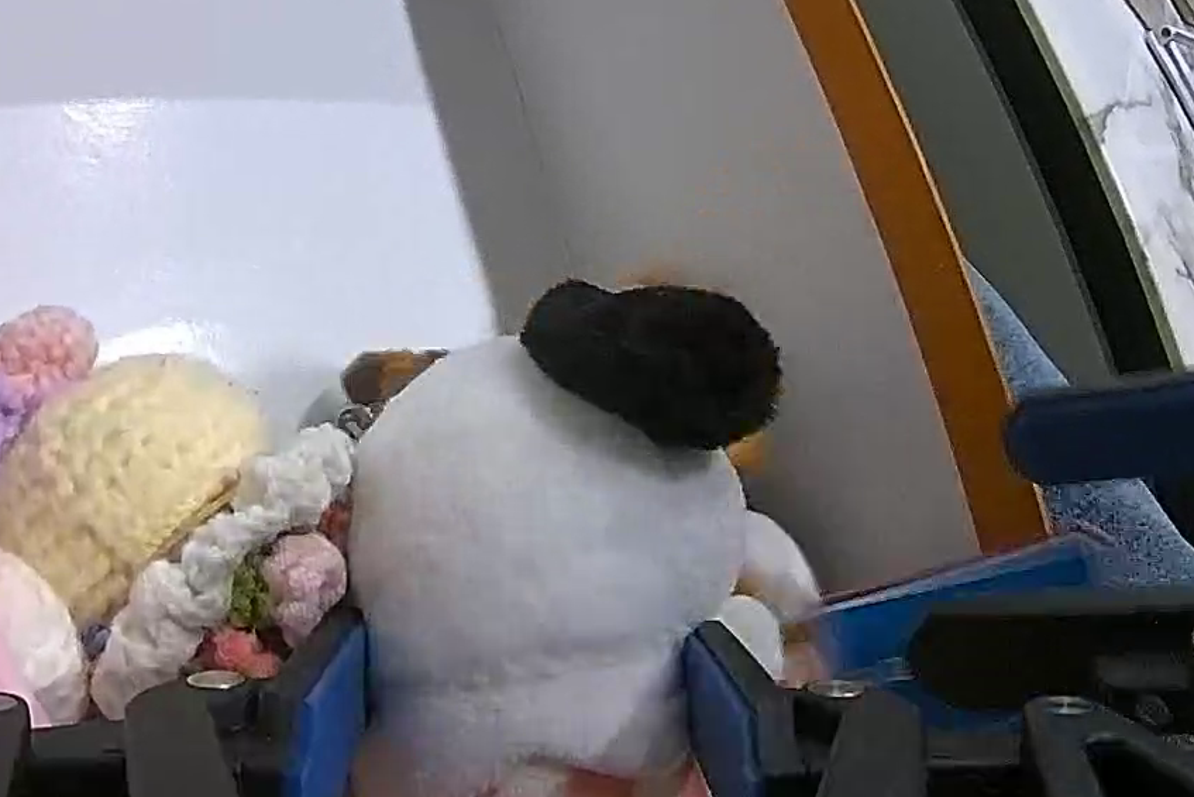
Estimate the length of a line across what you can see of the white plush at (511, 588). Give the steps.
Real size ~ 5.1 cm
Edge pixels: (353, 591), (736, 584)
Size in pixels = sqrt((736 - 353)**2 + (591 - 584)**2) = 383 px
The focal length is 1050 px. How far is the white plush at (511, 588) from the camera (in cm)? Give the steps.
Distance = focal length * real size / size in pixels = 1050 * 5.1 / 383 = 14.0 cm
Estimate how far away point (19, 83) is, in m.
0.222
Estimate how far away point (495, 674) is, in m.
0.127
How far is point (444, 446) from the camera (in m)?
0.135
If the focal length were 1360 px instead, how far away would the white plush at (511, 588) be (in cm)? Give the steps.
Distance = focal length * real size / size in pixels = 1360 * 5.1 / 383 = 18.1 cm
